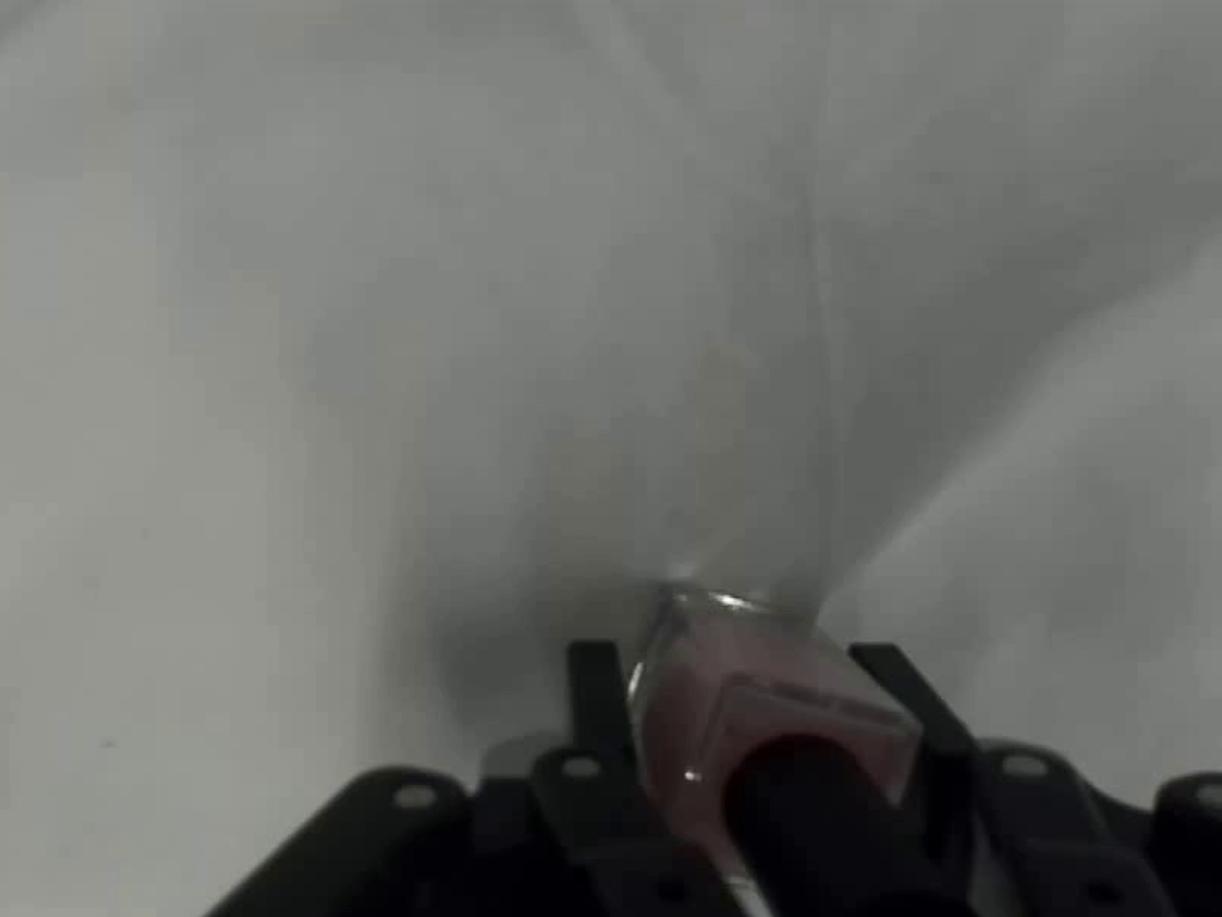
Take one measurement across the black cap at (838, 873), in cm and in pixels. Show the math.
True size ≈ 1.7 cm
Endpoints: (774, 910), (913, 831)
Apparent size = √((913 - 774)² + (910 - 831)²) = 160 px
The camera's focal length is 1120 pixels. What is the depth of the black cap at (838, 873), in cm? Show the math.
Distance = focal length · true size / apparent size = 1120 · 1.7 / 160 = 11.9 cm
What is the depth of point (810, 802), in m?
0.125
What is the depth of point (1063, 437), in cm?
17.8
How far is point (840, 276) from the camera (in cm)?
16.8
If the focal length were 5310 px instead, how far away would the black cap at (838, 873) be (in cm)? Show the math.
Distance = focal length · true size / apparent size = 5310 · 1.7 / 160 = 56.4 cm
